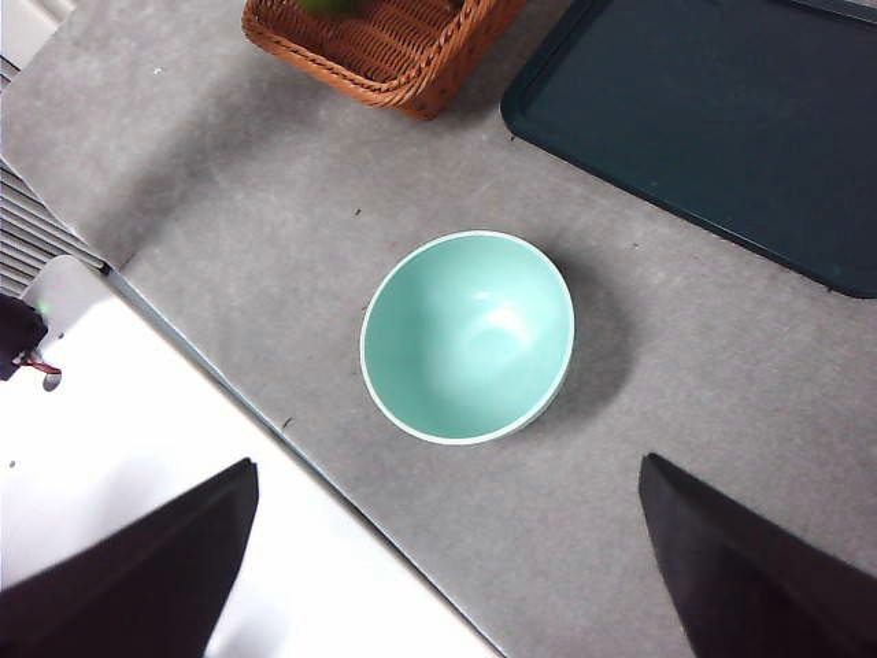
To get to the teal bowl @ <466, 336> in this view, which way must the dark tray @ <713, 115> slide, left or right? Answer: left
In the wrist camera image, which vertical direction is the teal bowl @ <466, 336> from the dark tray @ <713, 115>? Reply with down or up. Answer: down
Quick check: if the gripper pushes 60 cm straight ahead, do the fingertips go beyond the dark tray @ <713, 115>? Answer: Yep.
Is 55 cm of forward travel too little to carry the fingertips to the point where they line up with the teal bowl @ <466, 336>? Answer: Nope.
